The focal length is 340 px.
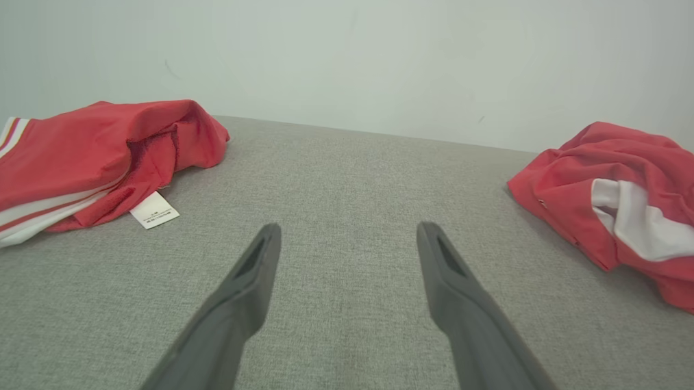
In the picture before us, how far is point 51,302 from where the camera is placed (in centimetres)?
19.1

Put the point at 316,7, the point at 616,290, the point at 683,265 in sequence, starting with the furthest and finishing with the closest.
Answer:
the point at 316,7, the point at 616,290, the point at 683,265

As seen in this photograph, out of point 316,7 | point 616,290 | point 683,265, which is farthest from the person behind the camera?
point 316,7

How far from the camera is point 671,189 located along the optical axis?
229mm

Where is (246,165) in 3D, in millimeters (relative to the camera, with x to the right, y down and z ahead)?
(-102, -30, 342)

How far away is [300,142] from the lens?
1.347ft

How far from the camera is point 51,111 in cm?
64.5

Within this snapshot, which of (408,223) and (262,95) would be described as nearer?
(408,223)

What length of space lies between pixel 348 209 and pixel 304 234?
0.163ft

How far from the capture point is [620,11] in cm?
56.5

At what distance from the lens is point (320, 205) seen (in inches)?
11.44

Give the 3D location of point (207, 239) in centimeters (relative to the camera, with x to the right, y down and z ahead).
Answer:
(-10.4, 3.4, 24.5)

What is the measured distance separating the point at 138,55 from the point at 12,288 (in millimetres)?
533

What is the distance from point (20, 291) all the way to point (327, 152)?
0.29 meters

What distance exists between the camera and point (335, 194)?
30.8 centimetres

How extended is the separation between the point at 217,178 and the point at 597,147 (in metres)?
0.34

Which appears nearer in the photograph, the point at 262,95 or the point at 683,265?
the point at 683,265

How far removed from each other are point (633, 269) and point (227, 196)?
34.9cm

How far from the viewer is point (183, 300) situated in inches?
7.93

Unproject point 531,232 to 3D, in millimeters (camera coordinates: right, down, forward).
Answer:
(164, 33, 291)

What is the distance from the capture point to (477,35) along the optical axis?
586mm

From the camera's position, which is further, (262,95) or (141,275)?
(262,95)

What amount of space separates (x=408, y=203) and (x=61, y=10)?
686 mm
